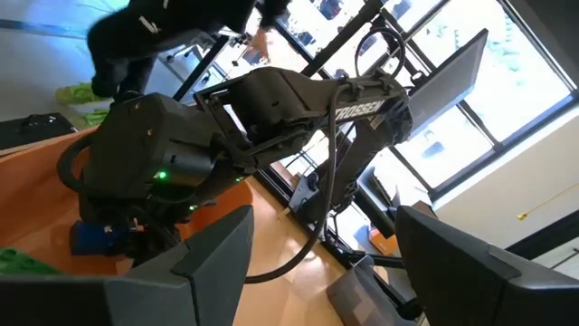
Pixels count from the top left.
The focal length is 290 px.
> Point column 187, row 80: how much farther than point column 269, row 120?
179.4 centimeters
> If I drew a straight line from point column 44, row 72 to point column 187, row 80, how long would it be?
77.2 centimeters
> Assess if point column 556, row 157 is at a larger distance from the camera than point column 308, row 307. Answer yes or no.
yes
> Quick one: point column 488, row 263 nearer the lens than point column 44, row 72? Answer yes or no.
yes
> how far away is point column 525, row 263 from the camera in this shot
6.4 centimeters
